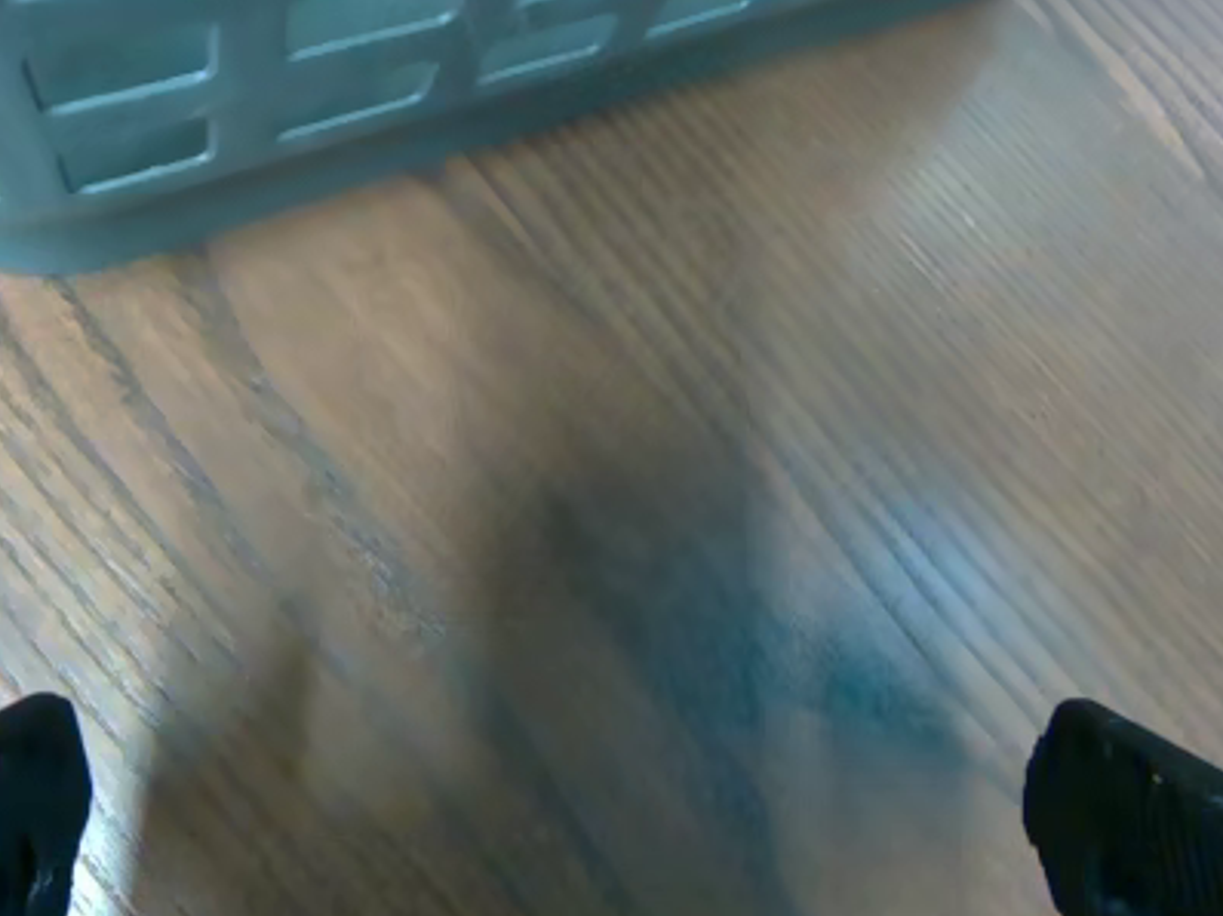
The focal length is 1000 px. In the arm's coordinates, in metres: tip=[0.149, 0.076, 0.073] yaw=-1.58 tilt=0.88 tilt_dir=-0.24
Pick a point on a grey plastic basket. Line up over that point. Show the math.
Grey plastic basket: at (330, 4)
Where the gripper would land: (407, 784)
Gap right in the picture ≈ -0.028 m
Gap up in the picture ≈ 0.102 m
Picture right, in the arm's axes = (cos(yaw), sin(yaw)) = (cos(-1.58), sin(-1.58)) = (-0.009, -1.000)
Picture up, in the arm's axes = (-sin(yaw), cos(yaw)) = (1.000, -0.009)
Move = gap right × picture right + gap up × picture up = -0.028 × (-0.009, -1.000) + 0.102 × (1.000, -0.009) = (0.102, 0.027) m
Goal = tip + move = (0.149, 0.076) + (0.102, 0.027) = (0.251, 0.103) m
Length of the move = √(0.102² + 0.027²) = 0.106 m
Already lined up (within 0.02 m)? 0.106 ≥ 0.02, so no
